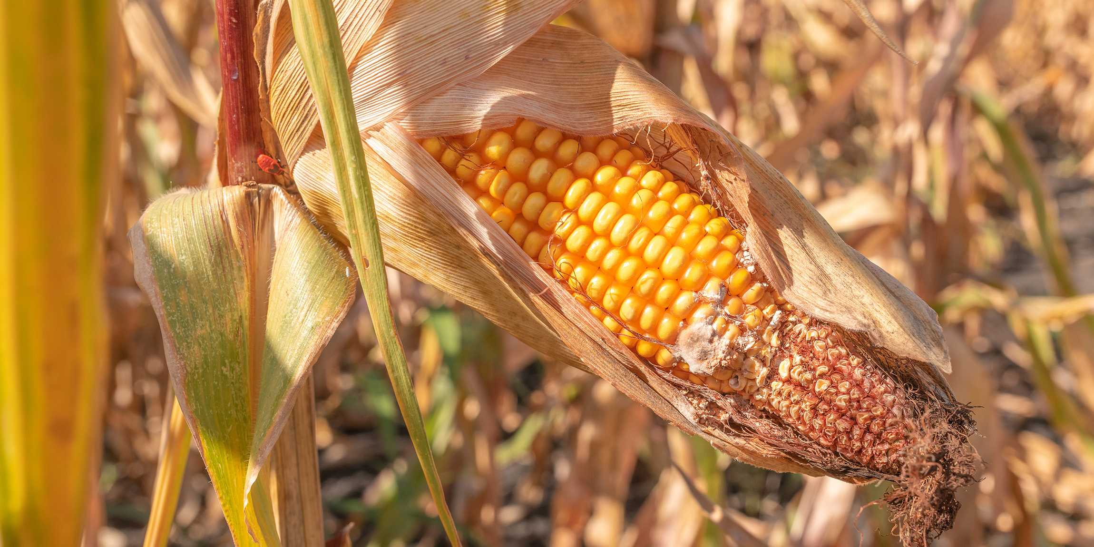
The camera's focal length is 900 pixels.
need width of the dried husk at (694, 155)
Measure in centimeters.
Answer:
Just about 8.2 cm.
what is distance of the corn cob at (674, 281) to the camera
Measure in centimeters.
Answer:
About 26.1 cm from the camera.
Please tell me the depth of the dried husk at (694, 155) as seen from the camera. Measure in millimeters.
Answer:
Looks like 274 mm.
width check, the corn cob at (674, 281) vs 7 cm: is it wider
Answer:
no
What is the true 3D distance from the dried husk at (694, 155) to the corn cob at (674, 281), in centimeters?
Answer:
I get 4.1 cm.
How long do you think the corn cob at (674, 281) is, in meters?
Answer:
It's 0.164 m long.
